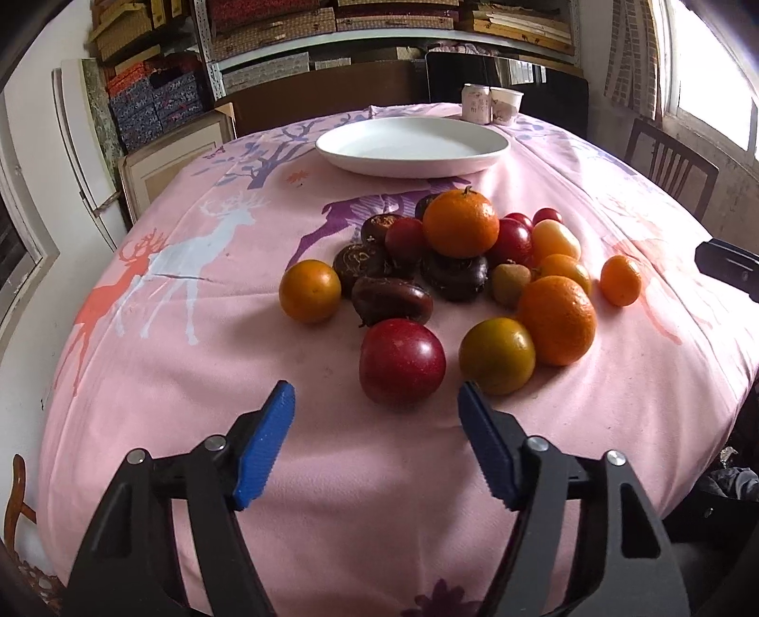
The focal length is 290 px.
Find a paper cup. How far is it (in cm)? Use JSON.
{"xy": [507, 101], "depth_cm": 44.9}
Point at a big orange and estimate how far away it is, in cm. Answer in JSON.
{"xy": [554, 309], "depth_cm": 11.8}
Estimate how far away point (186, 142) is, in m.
0.936
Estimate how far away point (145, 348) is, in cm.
16.8
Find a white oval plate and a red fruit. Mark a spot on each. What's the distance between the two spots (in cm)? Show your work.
White oval plate: pixel (415, 146), depth ≈ 37.7 cm
Red fruit: pixel (402, 365), depth ≈ 11.4 cm
Gap in the image plane ≈ 26.8 cm
Depth gap = 37.7 − 11.4 = 26.3 cm
Distance = √(gap in the image plane² + depth gap²) = √(26.8² + 26.3²) = 37.5 cm
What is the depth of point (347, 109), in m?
1.060
